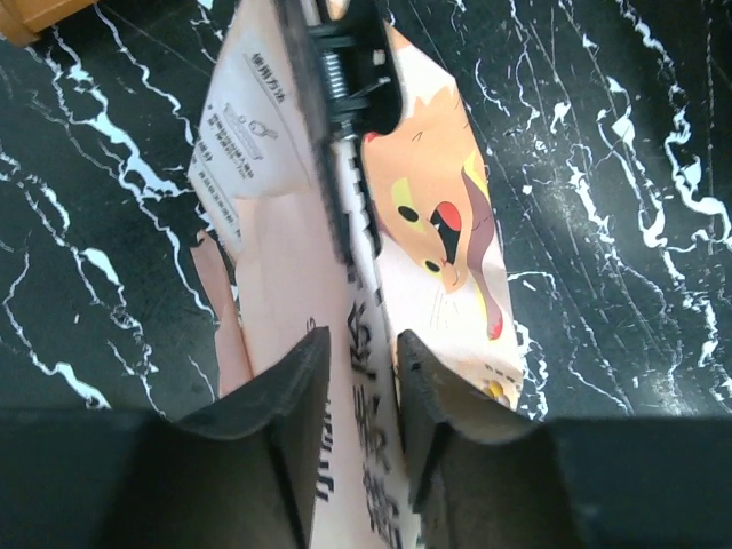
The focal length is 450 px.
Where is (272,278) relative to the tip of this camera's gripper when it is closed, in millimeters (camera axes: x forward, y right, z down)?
(33, -37, -19)

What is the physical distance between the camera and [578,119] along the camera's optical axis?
296 millimetres

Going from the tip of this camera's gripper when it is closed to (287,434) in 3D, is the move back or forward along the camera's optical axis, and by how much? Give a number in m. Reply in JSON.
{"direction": "back", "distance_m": 0.080}

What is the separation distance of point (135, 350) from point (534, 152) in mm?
287

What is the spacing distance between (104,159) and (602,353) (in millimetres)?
353

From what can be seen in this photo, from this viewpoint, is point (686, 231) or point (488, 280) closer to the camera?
point (488, 280)

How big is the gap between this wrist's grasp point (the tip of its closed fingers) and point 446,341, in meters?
0.044

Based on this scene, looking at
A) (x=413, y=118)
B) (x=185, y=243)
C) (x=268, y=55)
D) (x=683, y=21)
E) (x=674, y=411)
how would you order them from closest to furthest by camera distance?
(x=268, y=55), (x=413, y=118), (x=185, y=243), (x=683, y=21), (x=674, y=411)

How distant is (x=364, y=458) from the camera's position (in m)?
0.140

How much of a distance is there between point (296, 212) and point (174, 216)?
0.136 m

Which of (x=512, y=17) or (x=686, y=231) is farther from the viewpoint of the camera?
(x=686, y=231)

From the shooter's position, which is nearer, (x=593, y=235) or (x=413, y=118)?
(x=413, y=118)

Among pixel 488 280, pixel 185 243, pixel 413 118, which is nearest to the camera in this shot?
pixel 413 118

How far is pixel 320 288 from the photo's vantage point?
15.6 cm

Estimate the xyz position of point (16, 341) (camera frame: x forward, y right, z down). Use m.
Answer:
(0.266, -0.212, 0.038)

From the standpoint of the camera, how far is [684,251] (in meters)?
0.319

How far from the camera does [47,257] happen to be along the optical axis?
0.863ft

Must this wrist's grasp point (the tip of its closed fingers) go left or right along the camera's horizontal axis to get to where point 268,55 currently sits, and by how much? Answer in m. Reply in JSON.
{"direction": "left", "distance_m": 0.032}

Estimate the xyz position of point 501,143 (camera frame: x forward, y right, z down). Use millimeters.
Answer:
(291, 88, -89)

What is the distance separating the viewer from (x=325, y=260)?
0.152m

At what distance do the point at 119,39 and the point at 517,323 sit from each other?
304 mm

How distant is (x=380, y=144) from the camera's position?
0.596ft

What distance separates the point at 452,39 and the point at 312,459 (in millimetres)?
270

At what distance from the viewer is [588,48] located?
0.291m

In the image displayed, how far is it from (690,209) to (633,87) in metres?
0.097

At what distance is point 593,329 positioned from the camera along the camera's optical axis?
31.7 centimetres

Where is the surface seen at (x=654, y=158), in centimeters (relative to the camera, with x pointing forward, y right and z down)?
(30.7, 20.0, -8.4)
